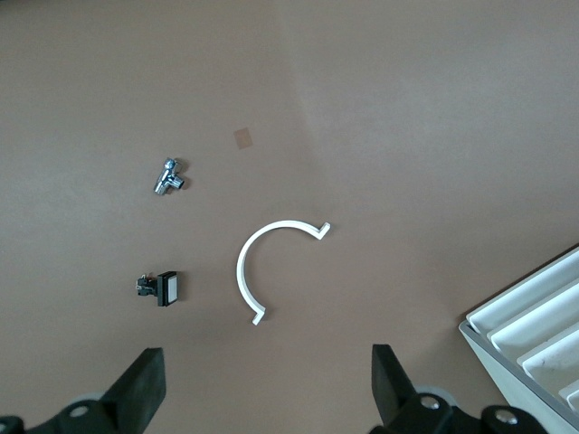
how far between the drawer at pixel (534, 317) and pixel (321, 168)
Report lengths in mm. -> 371 mm
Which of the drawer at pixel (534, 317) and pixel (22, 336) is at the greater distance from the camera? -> pixel (22, 336)
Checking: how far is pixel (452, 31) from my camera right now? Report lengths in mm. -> 532 mm
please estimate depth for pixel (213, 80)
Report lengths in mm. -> 544 mm
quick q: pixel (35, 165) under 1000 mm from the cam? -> yes
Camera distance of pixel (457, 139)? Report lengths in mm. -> 546 mm
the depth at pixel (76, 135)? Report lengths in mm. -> 555 mm
